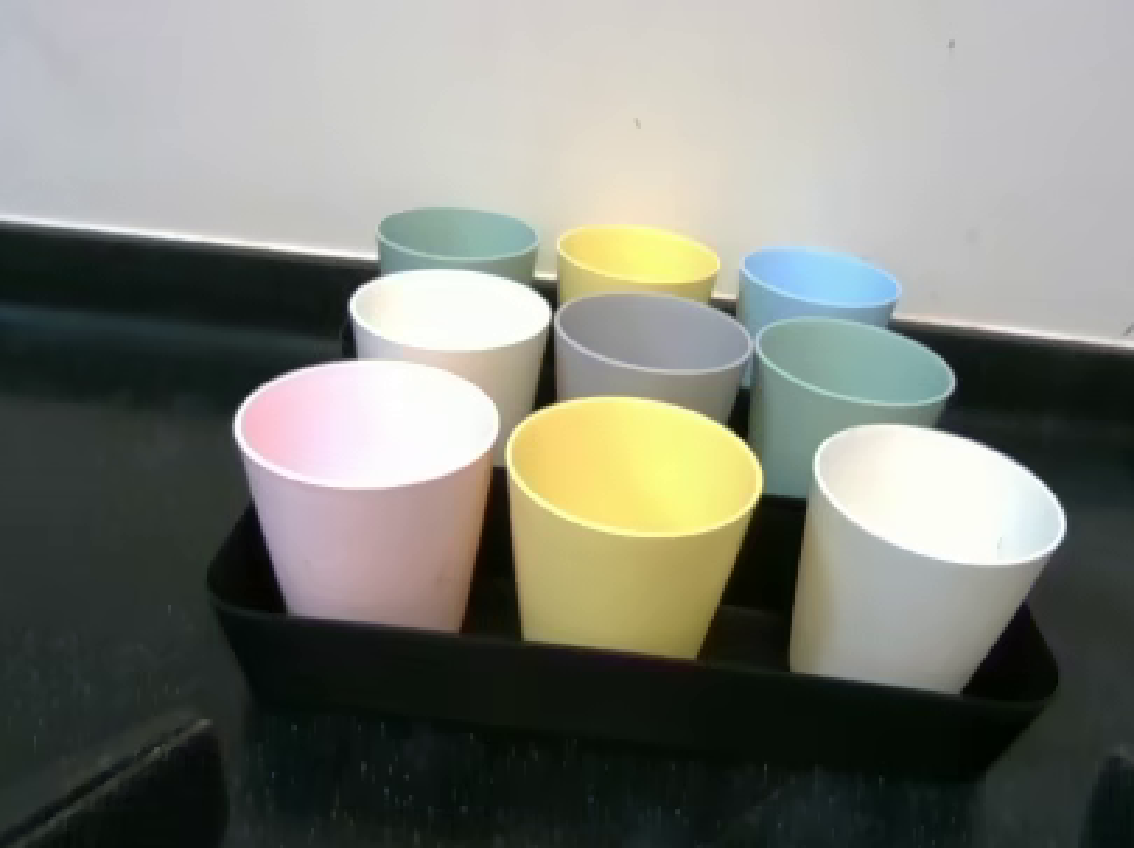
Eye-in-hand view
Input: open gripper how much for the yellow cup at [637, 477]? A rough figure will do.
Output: about 3 inches
